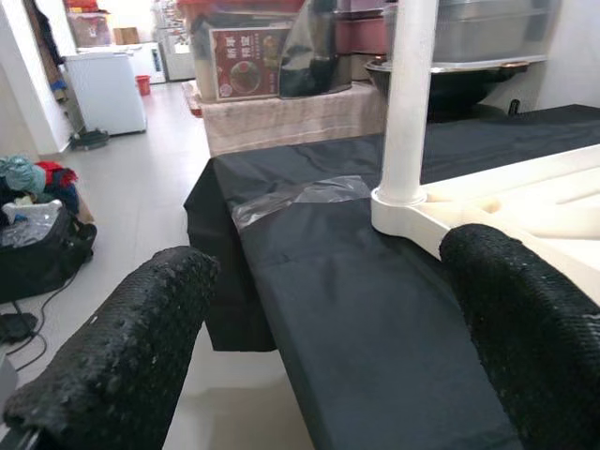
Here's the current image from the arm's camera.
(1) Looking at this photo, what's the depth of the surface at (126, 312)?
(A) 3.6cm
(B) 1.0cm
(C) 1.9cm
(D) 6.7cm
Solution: (D) 6.7cm
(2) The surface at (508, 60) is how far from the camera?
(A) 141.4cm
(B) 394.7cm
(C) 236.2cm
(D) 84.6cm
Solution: (D) 84.6cm
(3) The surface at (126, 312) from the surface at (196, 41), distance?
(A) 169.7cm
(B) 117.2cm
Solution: (B) 117.2cm
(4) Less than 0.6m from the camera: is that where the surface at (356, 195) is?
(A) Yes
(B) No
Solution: (A) Yes
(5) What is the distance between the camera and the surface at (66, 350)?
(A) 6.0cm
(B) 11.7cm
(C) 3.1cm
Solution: (A) 6.0cm
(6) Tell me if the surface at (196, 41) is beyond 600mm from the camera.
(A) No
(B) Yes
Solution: (B) Yes
